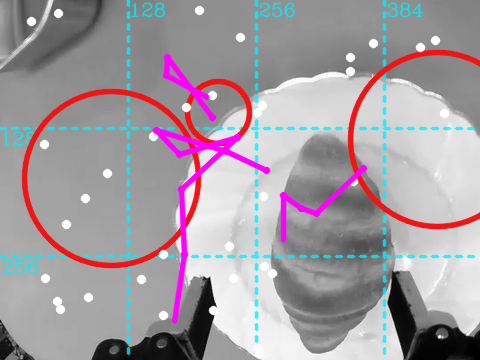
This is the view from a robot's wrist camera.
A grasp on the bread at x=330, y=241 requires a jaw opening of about 6.4 cm.
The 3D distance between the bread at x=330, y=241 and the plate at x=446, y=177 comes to 7.5 cm.
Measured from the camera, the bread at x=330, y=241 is 15.3 cm away.
